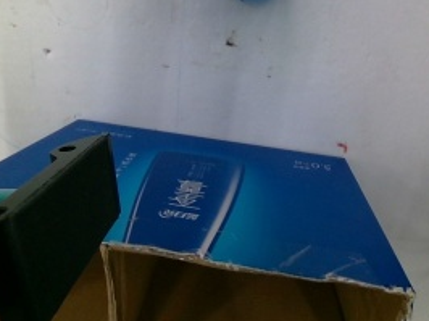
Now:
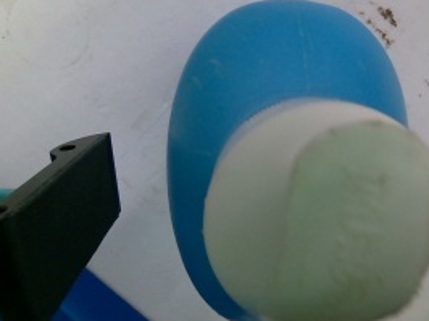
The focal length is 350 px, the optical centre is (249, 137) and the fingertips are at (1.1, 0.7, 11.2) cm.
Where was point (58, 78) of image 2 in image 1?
[107, 24]
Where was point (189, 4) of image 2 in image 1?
out of view
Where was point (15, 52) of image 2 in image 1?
[72, 28]
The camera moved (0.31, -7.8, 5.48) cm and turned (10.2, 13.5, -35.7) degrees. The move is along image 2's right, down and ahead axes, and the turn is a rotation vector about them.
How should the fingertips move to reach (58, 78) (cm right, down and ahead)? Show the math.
In image 1: (107, 24)
Lens distortion: small
Without the rotation = (107, 24) rotated by (-10.2, -13.5, 35.7) degrees = (100, -10)
Shift in y = -10 - 78 = -88 px
Pixels from centre = -10 - 137 = -147 px
Depth = (focal length * move down - pixels from centre * move ahead) / shift = (350 * (-7.8) - (-147) * 5.48) / (-88) = (-2730 - (-805.56)) / (-88) = -1924.44 / (-88) = 21.9 cm
Right of the camera = (x - centre x) * depth / focal length = (58 - 249) * 21.9 / 350 = -12.0 cm
Down from the camera = (y - centre y) * depth / focal length = (78 - 137) * 21.9 / 350 = -3.7 cm
From the fingertips = (right, down, depth) - fingertips = (-12.0, -3.7, 21.9) - (1.1, 0.7, 11.2) = (-13.1, -4.4, 10.7) cm
Between the fingers? no
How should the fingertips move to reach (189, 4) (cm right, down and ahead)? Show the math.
In image 1: out of view, so can't triangulate
Depth by eye ~ 21.5 cm
Right of the camera = (x - centre x) * depth / focal length = (189 - 249) * 21.5 / 350 = -3.7 cm
Down from the camera = (y - centre y) * depth / focal length = (4 - 137) * 21.5 / 350 = -8.2 cm
From the fingertips = (right, down, depth) - fingertips = (-3.7, -8.2, 21.5) - (1.1, 0.7, 11.2) = (-4.8, -8.9, 10.3) cm
Between the fingers? no
